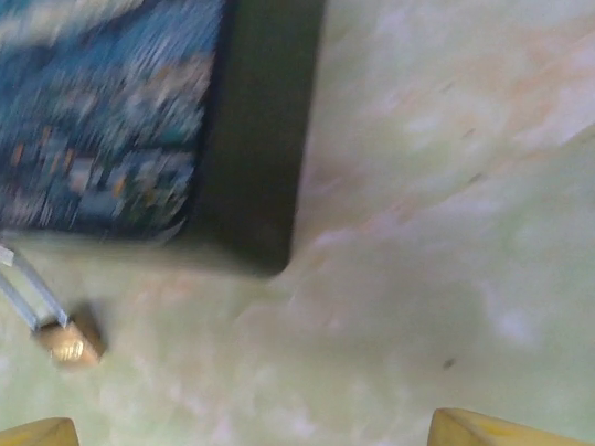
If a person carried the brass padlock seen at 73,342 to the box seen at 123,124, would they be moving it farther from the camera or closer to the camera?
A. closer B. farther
A.

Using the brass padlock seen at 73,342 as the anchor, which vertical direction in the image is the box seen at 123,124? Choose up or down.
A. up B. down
A.

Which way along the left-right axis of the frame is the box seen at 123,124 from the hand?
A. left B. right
A.

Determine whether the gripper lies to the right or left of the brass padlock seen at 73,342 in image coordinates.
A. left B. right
B.

